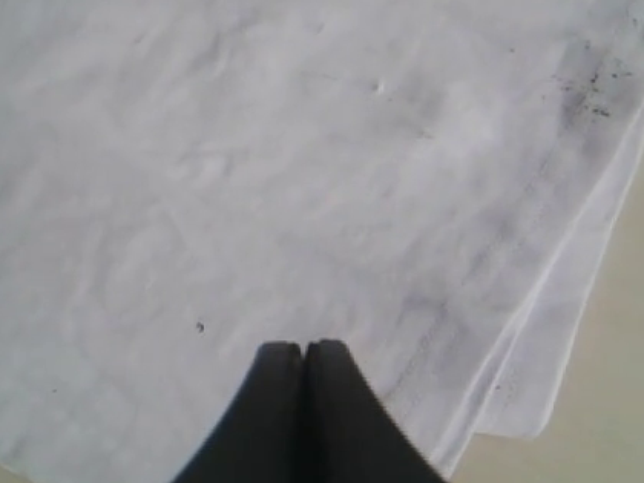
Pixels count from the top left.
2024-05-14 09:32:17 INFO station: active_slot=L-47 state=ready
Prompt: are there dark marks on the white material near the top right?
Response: Yes, there is a cluster of dark specks near the top right.

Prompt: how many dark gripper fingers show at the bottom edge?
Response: Two

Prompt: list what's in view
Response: white cloth, beige surface, dark gripper fingers

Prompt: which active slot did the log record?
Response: The log records the active slot as L-47.

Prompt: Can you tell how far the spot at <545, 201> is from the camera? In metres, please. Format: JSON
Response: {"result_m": 0.274}

